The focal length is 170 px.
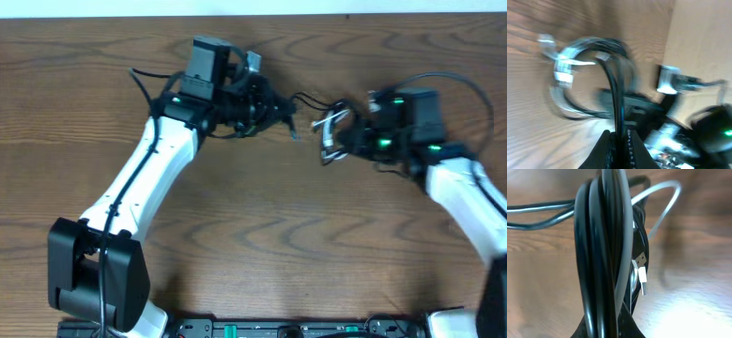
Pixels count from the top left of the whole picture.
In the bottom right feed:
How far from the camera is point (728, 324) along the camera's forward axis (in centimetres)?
16.1

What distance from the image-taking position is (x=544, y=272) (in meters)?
0.346

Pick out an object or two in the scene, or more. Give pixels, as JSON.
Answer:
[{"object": "coiled cables", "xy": [599, 256]}, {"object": "white cable", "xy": [669, 184]}]

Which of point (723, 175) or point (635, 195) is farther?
point (635, 195)

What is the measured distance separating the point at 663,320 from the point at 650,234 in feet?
0.330

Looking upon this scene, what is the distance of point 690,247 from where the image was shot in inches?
7.02

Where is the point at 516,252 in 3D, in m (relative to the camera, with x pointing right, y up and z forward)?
(-0.283, 0.004, 0.431)

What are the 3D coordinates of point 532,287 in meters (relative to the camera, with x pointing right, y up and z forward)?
(-0.211, -0.083, 0.382)

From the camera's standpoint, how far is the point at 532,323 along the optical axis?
386mm

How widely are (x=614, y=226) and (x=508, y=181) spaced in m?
0.543

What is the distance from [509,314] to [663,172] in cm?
55.0

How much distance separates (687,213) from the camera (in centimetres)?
17.9

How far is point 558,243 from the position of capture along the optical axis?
31.4 cm

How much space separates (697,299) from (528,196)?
16.17 inches

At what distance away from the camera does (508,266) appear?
1.539ft

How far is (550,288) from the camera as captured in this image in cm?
33.4

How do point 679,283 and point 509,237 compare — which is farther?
point 509,237

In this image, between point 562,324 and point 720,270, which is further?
point 562,324
